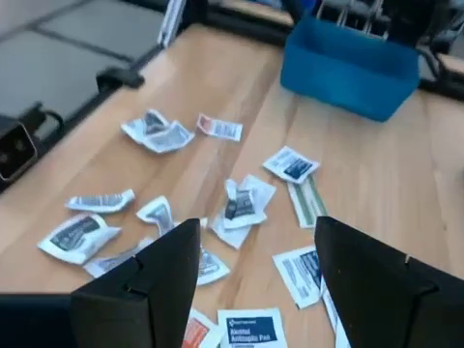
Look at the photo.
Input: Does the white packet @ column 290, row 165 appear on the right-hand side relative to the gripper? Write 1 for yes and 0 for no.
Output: 1
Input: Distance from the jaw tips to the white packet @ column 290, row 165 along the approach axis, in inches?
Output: 9.7 inches along the approach axis.
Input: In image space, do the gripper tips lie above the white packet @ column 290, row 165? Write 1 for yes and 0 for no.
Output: 0.
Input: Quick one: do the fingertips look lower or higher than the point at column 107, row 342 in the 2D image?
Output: In the 2D image, the fingertips appear higher than the point at column 107, row 342.
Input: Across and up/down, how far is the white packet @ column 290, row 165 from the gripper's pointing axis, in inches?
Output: It's 2.4 inches right and 2.5 inches down.
